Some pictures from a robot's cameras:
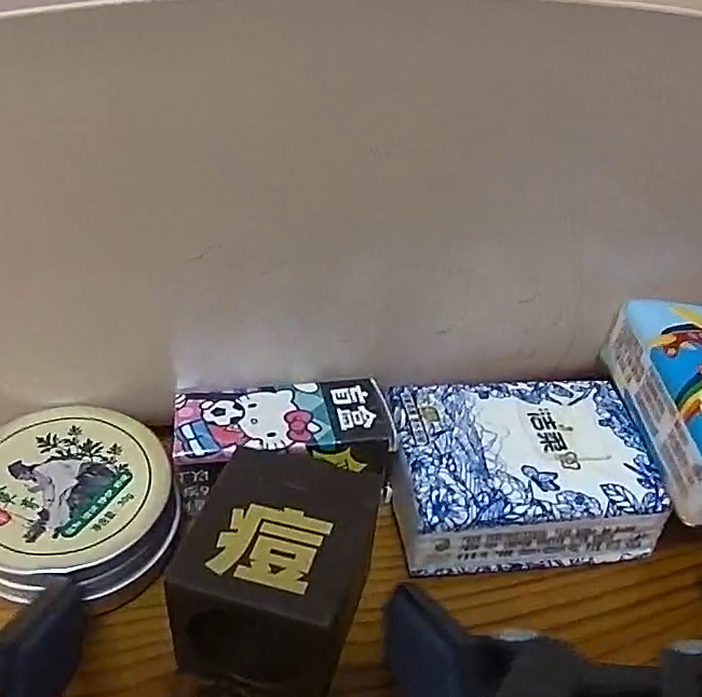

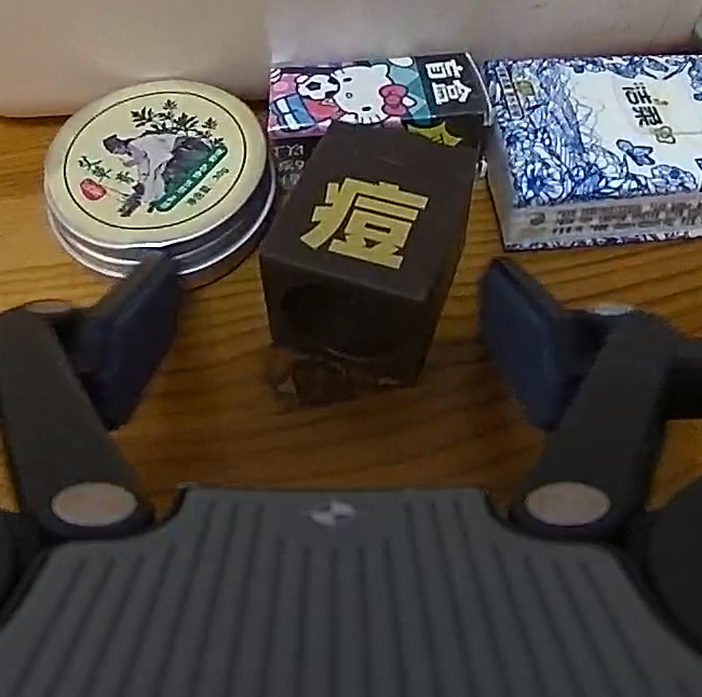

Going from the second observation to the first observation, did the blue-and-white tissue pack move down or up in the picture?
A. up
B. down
B
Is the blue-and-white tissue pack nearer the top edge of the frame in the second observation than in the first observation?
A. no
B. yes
B
